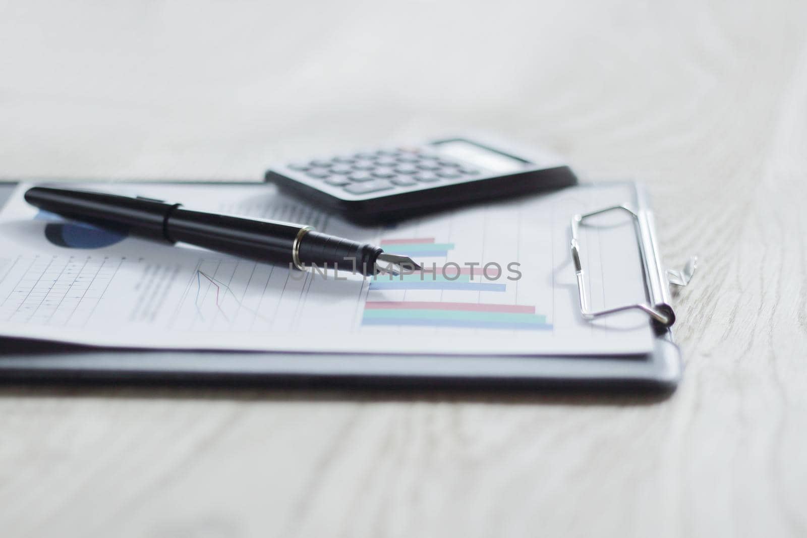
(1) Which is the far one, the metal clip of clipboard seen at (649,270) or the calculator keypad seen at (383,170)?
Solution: It's the calculator keypad.
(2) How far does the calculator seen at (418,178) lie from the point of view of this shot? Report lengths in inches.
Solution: Depth: 17.8 inches.
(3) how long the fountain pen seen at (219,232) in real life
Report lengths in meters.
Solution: Looks like 0.144 meters.
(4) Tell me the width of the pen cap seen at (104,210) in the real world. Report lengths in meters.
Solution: My estimate is 0.012 meters.
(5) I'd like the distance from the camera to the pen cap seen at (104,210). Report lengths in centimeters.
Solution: Around 43.1 centimeters.
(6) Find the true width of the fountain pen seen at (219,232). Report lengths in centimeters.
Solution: Just about 1.2 centimeters.
